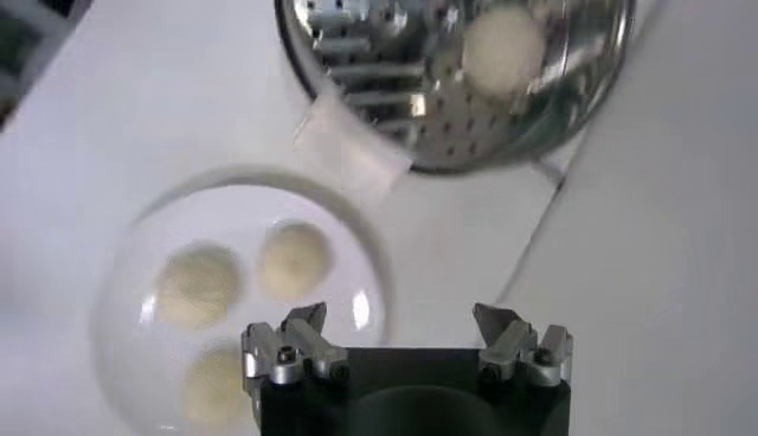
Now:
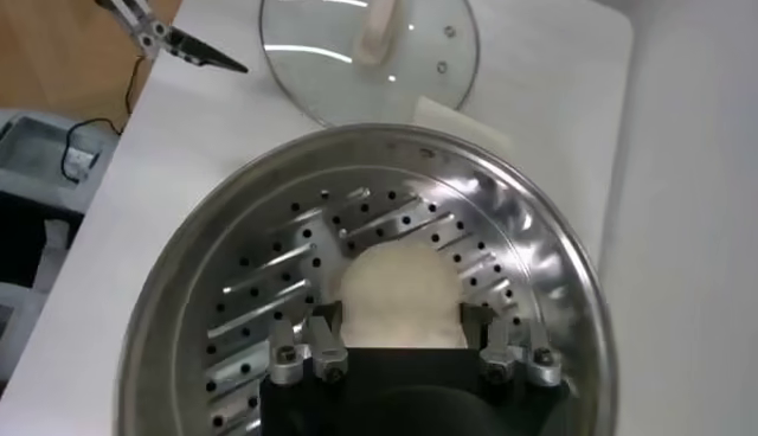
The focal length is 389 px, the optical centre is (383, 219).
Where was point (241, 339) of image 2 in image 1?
out of view
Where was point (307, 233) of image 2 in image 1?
out of view
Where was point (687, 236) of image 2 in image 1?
[699, 20]
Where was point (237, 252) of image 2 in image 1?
out of view
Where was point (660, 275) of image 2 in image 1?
[664, 58]
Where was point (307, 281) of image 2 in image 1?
out of view
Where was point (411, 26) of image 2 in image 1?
out of view
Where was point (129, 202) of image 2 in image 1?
out of view
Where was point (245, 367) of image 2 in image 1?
out of view
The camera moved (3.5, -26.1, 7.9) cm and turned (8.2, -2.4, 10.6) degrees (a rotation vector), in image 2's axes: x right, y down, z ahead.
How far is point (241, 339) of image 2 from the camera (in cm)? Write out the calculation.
Match in image 1: out of view, so can't triangulate
Depth ≈ 27.1 cm
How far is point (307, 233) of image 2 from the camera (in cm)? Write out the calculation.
Match in image 1: out of view, so can't triangulate
Depth ≈ 29.5 cm
